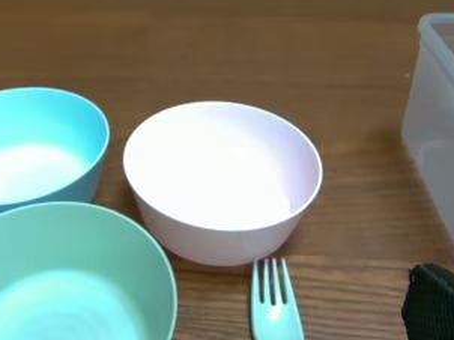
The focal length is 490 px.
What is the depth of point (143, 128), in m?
0.316
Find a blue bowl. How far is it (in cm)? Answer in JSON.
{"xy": [9, 152], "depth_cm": 35.9}
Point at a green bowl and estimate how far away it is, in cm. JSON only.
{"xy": [53, 295], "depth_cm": 26.2}
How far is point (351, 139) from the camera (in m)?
0.391
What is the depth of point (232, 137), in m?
0.343
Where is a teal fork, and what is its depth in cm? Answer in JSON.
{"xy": [277, 321], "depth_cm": 24.7}
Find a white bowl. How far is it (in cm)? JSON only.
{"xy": [223, 164], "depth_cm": 34.5}
